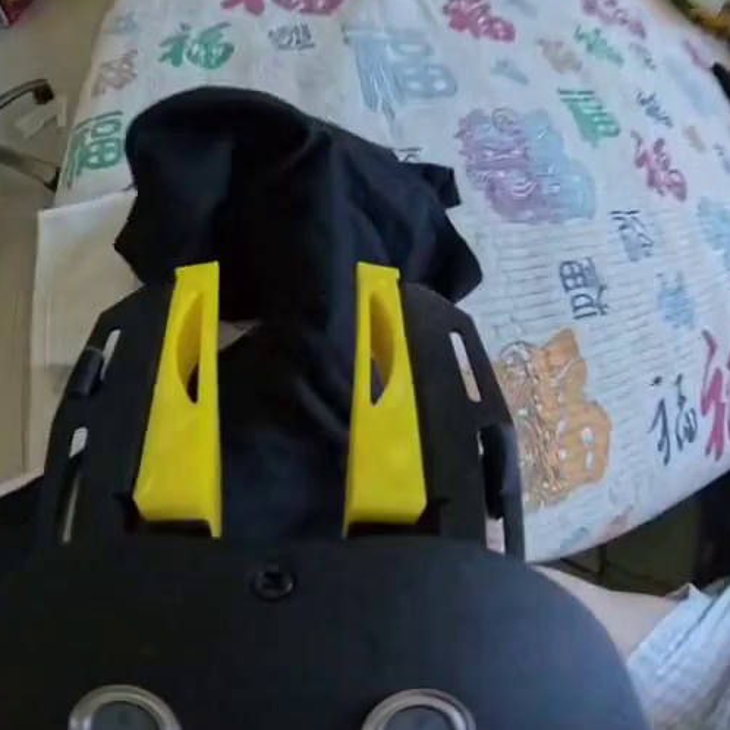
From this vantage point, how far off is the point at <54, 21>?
Depth: 33.3 in.
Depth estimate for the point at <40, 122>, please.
Roughly 31.9 in from the viewpoint.
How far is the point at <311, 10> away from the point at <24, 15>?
Around 59.0 in.
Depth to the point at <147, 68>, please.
It's about 16.9 in away.
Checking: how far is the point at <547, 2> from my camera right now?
Depth: 23.6 in.
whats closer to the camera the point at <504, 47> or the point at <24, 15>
Going with the point at <504, 47>.
